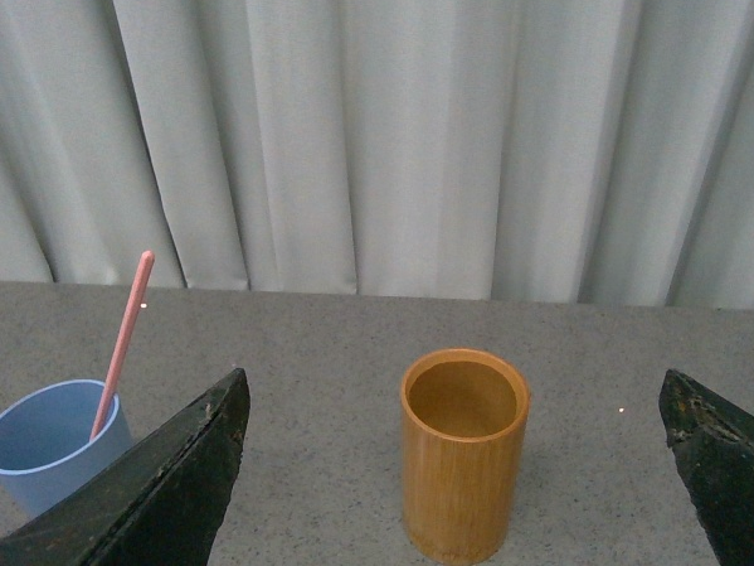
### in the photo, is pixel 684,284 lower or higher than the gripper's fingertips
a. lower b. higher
b.

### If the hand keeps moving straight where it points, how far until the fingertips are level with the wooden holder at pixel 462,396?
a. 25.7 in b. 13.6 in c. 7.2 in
c.

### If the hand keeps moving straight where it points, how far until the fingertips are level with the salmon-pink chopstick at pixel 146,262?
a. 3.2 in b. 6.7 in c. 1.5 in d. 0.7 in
b.

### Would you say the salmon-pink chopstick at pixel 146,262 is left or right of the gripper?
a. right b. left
b.

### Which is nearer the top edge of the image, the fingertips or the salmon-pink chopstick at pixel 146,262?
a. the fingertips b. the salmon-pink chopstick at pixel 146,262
b.

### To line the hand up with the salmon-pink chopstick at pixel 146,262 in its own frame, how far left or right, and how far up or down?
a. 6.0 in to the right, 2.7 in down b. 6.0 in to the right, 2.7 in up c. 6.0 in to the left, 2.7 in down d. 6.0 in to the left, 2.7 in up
c.

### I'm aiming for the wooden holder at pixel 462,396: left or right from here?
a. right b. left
a.

